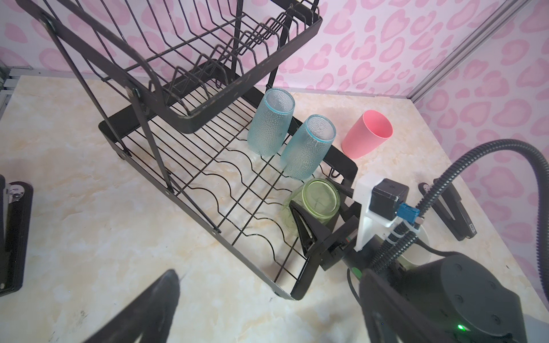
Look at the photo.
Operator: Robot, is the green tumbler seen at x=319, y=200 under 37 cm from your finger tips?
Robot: yep
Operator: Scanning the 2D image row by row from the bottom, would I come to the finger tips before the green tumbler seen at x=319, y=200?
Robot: yep
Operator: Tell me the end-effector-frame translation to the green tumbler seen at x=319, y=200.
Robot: 8.5 cm to the right, 8.5 cm down, 18.7 cm forward
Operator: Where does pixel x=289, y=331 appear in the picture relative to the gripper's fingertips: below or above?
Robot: below
